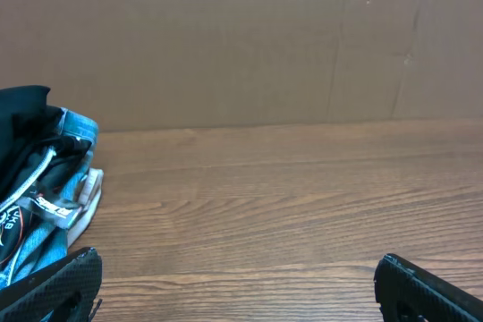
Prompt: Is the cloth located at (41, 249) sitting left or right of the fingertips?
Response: left

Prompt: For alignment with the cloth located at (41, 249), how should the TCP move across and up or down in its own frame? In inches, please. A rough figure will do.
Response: 7 inches left; 5 inches down

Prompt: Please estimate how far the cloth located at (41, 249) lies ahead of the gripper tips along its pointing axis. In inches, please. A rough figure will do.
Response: approx. 5 inches

